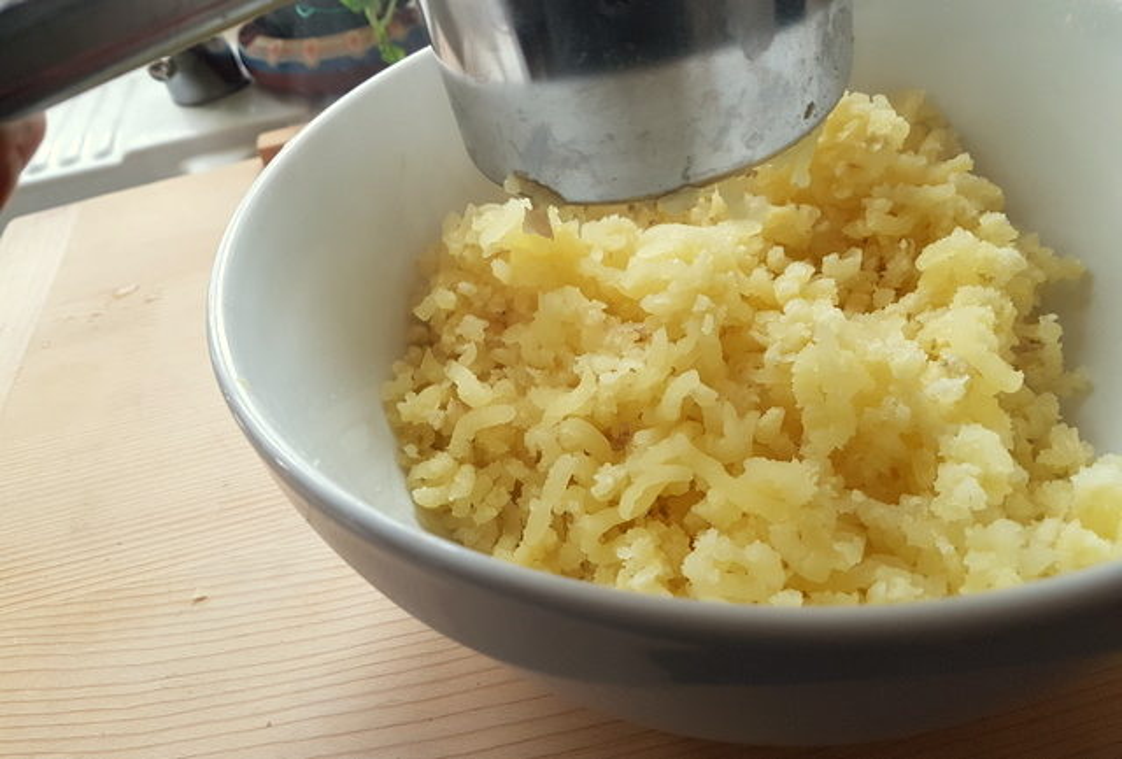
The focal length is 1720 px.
Can you tell how far the dark metal object located at (200, 72) is from the camera?
Answer: Close to 110.4 cm.
